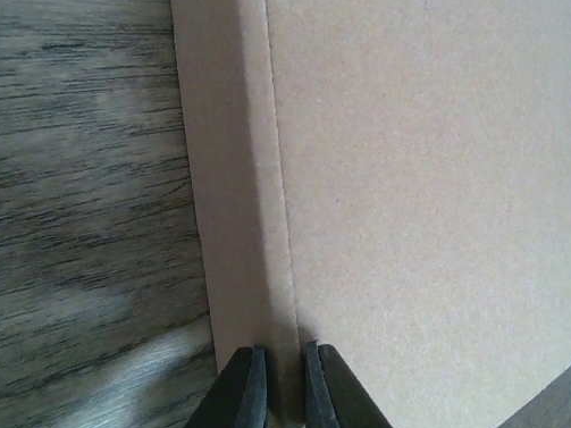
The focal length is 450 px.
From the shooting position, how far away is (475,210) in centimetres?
12.4

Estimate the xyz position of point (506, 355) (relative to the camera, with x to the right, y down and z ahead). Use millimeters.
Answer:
(71, 45, 141)

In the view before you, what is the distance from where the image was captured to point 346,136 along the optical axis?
9.6 cm

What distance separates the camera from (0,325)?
0.086 metres

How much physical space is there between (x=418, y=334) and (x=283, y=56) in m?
0.075

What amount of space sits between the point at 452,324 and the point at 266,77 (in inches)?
3.29

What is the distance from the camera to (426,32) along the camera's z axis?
10.8cm

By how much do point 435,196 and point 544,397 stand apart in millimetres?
194

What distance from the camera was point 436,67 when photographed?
11.2 cm

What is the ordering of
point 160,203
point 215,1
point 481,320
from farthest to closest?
point 481,320 > point 160,203 > point 215,1

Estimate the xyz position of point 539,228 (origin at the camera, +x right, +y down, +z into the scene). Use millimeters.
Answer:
(84, 5, 147)

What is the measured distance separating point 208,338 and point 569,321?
0.139 metres

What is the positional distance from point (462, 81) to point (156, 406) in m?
0.114

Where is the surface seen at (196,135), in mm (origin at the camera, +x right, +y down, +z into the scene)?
(-20, -17, 98)

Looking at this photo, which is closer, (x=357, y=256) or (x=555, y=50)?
(x=357, y=256)

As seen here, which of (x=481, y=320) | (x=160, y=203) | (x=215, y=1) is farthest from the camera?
(x=481, y=320)

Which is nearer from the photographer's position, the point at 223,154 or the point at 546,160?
the point at 223,154

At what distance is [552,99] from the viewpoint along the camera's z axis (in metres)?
0.147

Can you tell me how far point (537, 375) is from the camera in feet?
0.515

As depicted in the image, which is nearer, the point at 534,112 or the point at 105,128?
the point at 105,128

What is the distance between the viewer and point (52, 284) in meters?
0.091

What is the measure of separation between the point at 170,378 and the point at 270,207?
55mm

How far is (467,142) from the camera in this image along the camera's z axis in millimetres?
121
